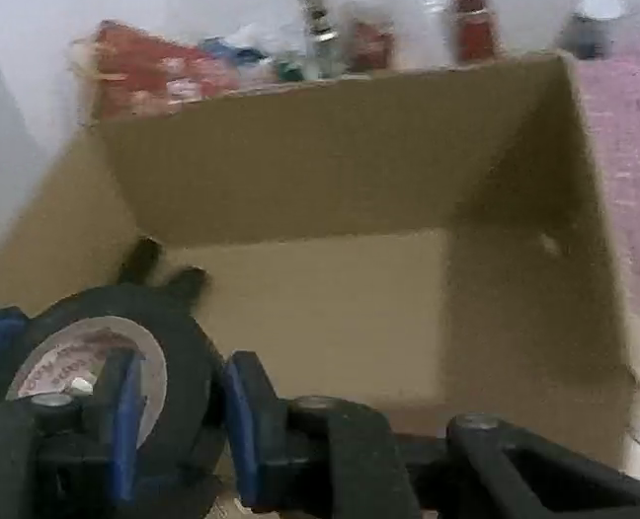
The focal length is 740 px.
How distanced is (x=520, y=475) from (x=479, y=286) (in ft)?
1.152

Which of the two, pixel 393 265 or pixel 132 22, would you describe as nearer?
pixel 393 265

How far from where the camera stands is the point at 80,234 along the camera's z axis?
0.467 metres

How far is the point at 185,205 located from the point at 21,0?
2.976ft

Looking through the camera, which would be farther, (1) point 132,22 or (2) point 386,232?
(1) point 132,22

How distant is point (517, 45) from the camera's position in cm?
149.9

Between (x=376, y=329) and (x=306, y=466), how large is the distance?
0.332 meters

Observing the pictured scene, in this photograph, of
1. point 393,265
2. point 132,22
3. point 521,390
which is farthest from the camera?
point 132,22

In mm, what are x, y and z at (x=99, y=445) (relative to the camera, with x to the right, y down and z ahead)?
(-29, 26, 94)

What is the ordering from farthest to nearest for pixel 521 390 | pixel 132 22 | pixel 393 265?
pixel 132 22, pixel 393 265, pixel 521 390

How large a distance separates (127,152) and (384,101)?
6.83 inches

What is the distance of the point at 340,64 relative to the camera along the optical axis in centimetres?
151.2

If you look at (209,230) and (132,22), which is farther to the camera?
(132,22)

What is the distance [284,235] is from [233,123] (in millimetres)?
89

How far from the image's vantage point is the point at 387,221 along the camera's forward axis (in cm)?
46.5

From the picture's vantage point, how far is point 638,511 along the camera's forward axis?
0.236 feet

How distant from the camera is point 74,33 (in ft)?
4.283

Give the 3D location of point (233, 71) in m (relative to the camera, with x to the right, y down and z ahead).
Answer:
(-0.165, -0.372, 1.413)

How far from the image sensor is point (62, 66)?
4.163 ft

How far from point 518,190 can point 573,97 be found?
0.232ft

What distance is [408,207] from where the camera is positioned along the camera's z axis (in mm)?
452

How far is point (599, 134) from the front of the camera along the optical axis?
0.495 metres

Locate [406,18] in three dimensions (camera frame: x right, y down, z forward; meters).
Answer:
(0.191, -0.495, 1.465)
